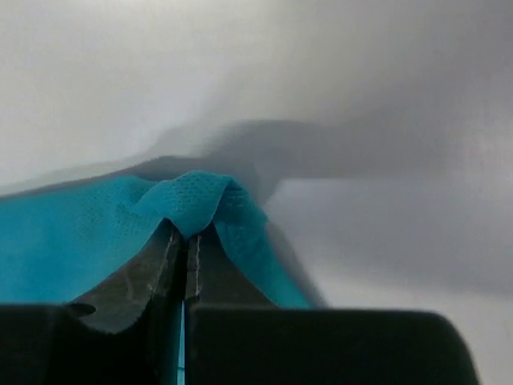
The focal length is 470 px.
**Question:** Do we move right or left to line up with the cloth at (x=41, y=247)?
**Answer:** left

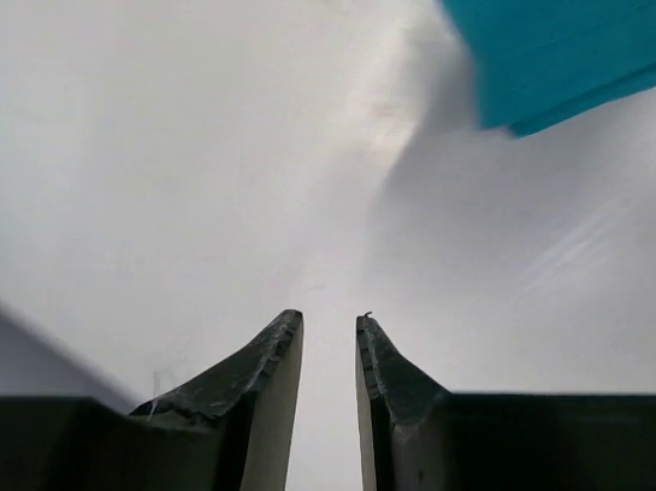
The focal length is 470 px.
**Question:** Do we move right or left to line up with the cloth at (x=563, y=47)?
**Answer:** right

